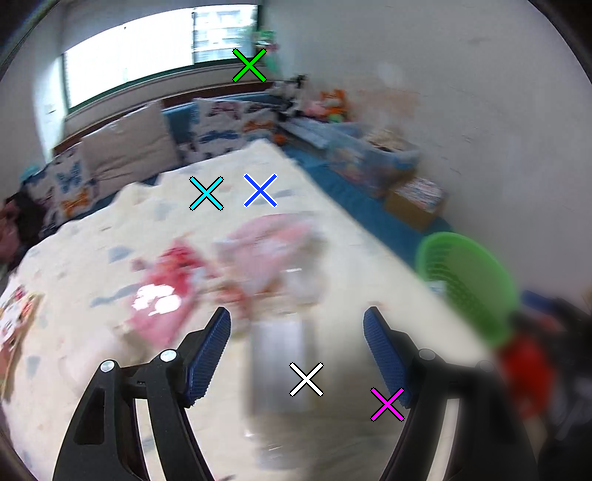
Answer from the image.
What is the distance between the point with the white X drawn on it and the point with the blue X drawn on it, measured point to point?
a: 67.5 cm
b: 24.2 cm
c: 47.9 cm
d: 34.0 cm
d: 34.0 cm
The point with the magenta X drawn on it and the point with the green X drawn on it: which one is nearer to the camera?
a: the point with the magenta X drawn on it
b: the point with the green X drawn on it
a: the point with the magenta X drawn on it
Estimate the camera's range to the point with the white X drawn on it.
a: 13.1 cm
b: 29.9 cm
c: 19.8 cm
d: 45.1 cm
c: 19.8 cm
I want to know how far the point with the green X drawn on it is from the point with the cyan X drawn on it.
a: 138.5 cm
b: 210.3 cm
b: 210.3 cm
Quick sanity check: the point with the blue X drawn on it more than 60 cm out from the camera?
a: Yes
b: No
b: No
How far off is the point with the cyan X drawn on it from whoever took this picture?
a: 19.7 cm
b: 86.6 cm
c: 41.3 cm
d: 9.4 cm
c: 41.3 cm
